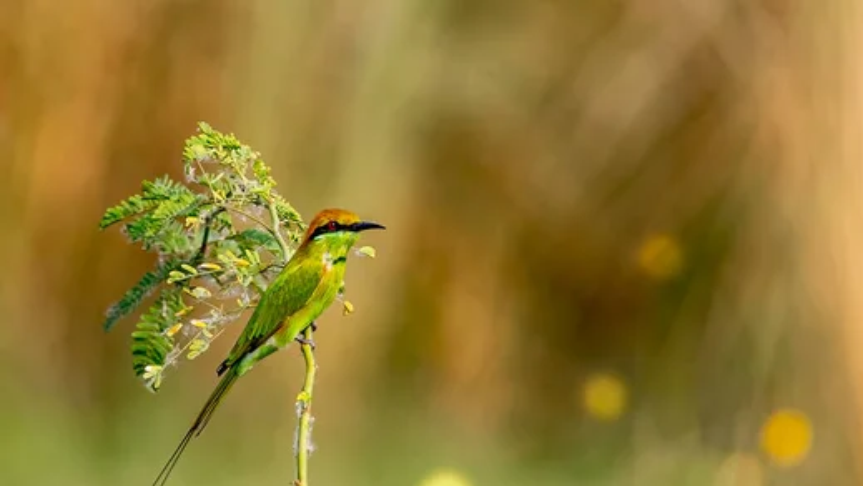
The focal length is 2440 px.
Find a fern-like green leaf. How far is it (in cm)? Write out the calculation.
Location: (155, 338)
Edges: (145, 383), (170, 288)
Size in pixels = √((170 − 145)² + (383 − 288)²) = 98 px
Real size ≈ 5.7 cm
Distance from the camera = focal length × real size / size in pixels = 2440 × 5.7 / 98 = 141.9 cm
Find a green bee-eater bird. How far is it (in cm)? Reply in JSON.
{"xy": [283, 310], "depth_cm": 146.9}
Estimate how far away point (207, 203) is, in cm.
145.9
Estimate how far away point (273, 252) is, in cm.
149.5
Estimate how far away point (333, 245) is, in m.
1.458
